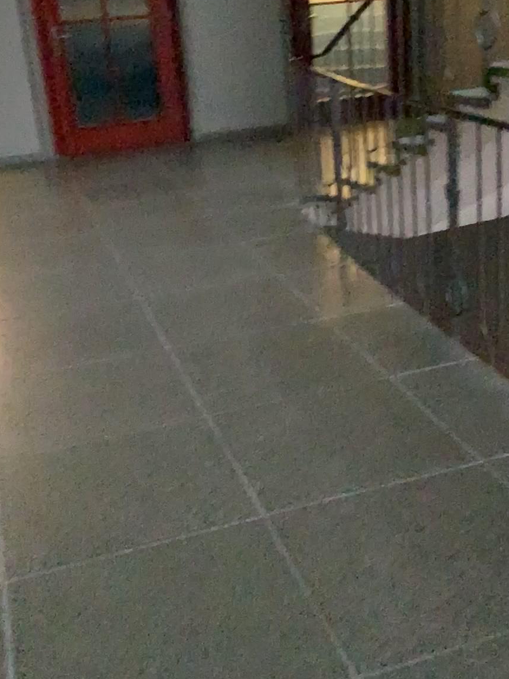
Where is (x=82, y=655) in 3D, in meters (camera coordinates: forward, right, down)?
(2.20, -0.38, 0.70)

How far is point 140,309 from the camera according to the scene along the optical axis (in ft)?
14.0

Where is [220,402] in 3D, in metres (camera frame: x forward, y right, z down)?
(3.35, -0.12, 0.22)

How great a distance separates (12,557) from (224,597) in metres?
0.61

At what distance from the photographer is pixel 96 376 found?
11.9 ft

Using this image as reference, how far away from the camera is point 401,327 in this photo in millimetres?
3832

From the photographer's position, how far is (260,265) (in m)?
4.74

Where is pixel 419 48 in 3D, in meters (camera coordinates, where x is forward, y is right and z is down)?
(4.66, 0.84, -1.49)

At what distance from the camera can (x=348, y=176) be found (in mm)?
4331

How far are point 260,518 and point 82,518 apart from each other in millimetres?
499

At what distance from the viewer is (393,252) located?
400cm

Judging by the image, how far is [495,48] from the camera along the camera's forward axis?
4144 mm

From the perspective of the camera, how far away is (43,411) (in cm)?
338

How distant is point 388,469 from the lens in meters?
2.84
